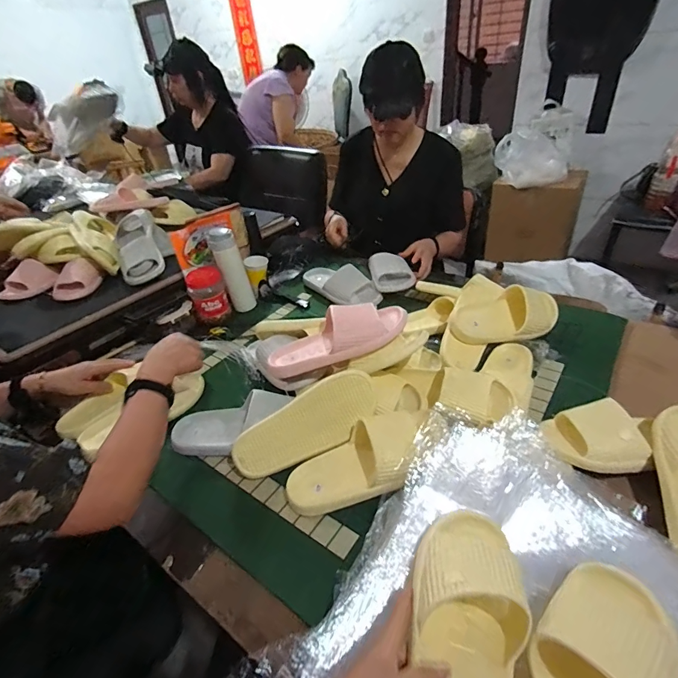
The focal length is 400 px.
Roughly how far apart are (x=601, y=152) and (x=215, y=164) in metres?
1.828

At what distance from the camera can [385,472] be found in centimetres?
56.0

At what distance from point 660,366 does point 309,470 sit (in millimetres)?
704

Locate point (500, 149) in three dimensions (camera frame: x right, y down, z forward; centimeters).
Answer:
(78.8, -92.6, 193.4)

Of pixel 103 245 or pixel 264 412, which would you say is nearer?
pixel 264 412

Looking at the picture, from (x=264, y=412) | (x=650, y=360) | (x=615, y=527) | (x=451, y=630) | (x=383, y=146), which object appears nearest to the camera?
(x=451, y=630)

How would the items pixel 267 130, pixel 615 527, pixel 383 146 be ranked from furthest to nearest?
pixel 267 130 > pixel 383 146 > pixel 615 527

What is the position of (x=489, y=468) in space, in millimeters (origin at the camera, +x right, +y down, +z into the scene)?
(196, 168, 515)

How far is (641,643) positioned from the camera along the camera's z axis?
0.339 metres

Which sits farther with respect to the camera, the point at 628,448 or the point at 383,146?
the point at 383,146

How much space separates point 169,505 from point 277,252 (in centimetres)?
80.4

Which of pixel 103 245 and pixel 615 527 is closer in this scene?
pixel 615 527

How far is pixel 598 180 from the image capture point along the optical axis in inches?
77.89

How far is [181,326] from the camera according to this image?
1.007m

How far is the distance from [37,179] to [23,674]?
1.824 meters

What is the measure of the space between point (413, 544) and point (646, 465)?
357mm

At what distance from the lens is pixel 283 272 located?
3.883ft

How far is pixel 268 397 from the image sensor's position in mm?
691

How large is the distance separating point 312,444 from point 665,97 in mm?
2115

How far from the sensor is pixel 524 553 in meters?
0.479

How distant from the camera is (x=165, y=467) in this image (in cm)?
67.6

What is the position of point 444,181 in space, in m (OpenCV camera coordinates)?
(0.316, -0.470, 1.185)

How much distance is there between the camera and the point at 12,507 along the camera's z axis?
0.428 m
